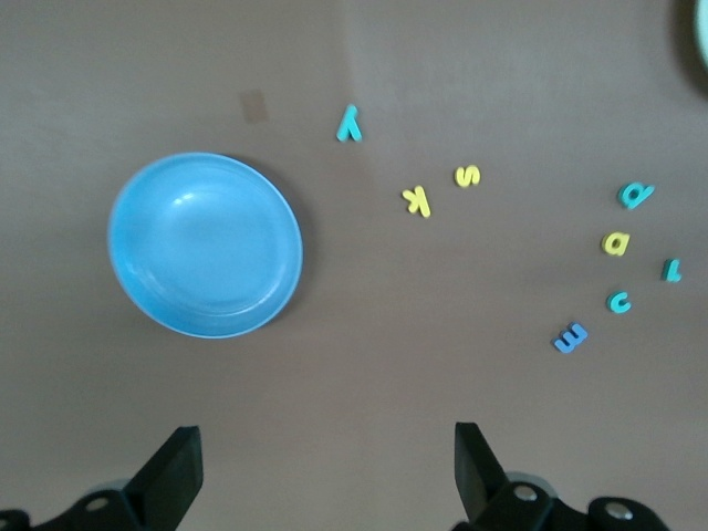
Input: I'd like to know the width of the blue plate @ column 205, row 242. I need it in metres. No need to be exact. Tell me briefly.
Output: roughly 0.20 metres
